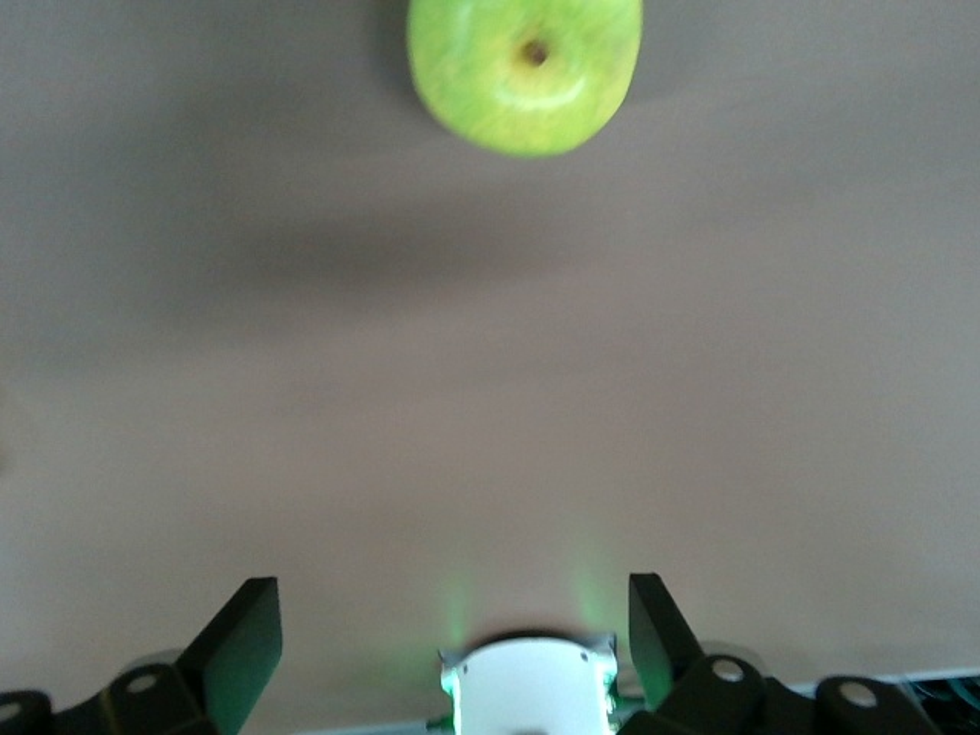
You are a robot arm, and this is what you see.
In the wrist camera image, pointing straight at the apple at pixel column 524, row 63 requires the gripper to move up.
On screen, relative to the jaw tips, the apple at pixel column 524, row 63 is higher.
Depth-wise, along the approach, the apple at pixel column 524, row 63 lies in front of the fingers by 4.6 centimeters.
